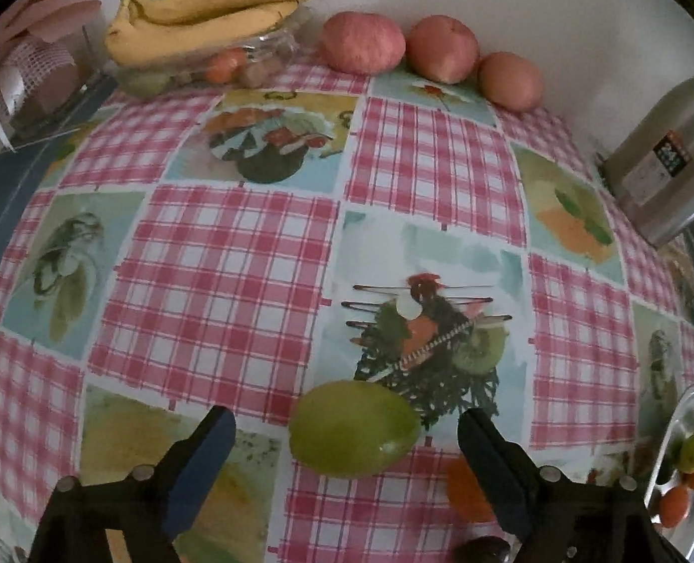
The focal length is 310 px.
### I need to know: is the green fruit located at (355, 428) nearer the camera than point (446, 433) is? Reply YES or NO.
YES

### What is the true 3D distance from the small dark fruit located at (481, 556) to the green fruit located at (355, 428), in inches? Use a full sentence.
The segment joining the small dark fruit located at (481, 556) and the green fruit located at (355, 428) has a length of 3.8 inches.

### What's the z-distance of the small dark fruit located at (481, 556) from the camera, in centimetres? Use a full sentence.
The distance from the camera to the small dark fruit located at (481, 556) is 8.9 centimetres.

